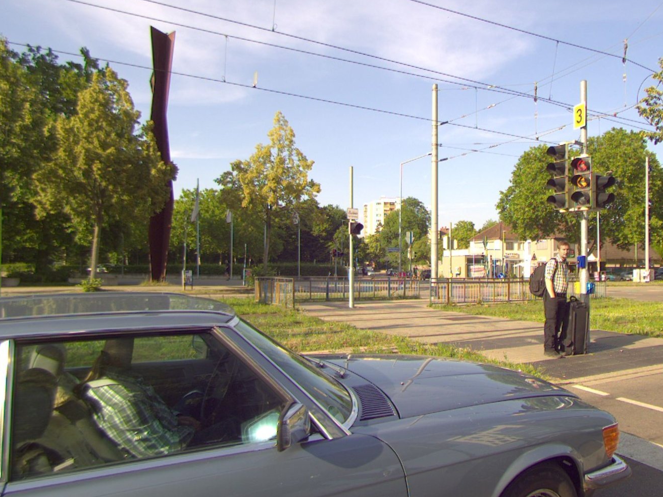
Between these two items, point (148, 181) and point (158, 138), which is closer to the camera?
point (148, 181)

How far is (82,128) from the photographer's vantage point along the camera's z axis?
25958mm

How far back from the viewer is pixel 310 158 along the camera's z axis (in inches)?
1260

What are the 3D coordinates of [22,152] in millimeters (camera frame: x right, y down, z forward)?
(-7809, -2350, 13509)

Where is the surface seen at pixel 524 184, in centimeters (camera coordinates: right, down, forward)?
(2069, -659, 5159)

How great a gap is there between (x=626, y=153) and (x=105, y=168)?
49614 mm

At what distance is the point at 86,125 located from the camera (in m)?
26.4

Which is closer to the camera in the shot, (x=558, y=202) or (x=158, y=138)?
(x=558, y=202)

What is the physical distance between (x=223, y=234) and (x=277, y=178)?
34.6 m

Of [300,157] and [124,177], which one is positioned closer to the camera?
[124,177]

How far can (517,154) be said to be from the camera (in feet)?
199

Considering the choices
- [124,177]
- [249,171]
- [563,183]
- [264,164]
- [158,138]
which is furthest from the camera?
[158,138]

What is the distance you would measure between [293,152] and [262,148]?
2603 millimetres

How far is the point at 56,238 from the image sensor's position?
1401 inches

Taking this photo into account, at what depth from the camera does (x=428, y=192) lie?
2164 centimetres

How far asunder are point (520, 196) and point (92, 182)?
1587 inches

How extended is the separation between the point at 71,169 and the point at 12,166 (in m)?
18.5

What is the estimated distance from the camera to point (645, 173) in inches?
1965

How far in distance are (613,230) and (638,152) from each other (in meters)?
8.11

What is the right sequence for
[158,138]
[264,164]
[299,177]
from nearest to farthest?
[299,177] < [264,164] < [158,138]

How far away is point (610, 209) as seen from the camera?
5071 centimetres

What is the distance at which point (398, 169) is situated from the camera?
3801cm

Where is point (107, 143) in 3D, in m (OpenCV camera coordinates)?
(-11.15, -5.08, 26.17)
